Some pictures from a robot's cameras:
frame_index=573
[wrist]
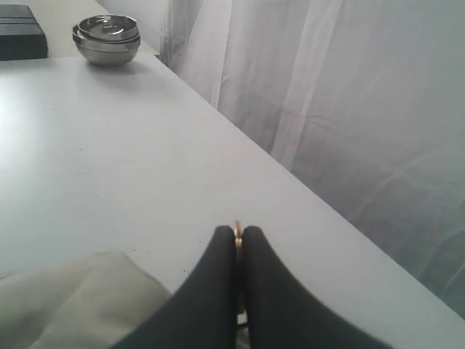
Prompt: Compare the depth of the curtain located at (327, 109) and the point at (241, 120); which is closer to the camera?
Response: the curtain located at (327, 109)

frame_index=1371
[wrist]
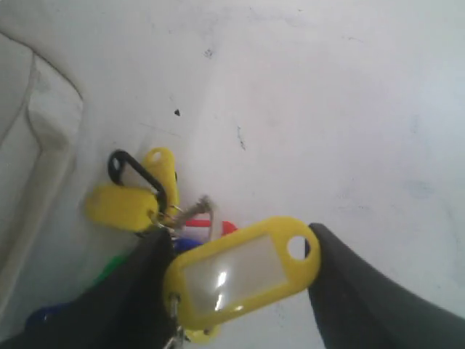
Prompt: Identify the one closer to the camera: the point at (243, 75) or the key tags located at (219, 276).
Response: the key tags located at (219, 276)

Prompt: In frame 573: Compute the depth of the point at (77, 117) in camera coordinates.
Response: approximately 0.642 meters

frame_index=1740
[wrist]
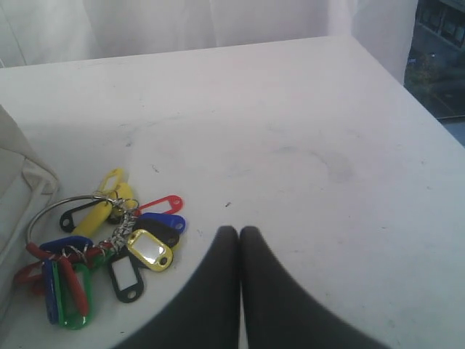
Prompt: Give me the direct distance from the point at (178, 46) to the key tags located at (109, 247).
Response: approximately 0.585 meters

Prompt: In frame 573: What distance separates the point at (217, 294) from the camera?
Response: approximately 0.078 meters

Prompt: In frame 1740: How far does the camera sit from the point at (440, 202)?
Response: approximately 0.344 meters

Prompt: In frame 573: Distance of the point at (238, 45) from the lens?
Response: approximately 0.788 meters

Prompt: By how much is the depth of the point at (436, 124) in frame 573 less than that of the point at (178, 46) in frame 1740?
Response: 0.313 meters

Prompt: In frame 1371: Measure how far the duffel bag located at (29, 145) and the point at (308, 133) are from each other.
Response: approximately 0.185 meters

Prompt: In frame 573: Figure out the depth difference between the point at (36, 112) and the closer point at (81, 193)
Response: approximately 0.149 meters

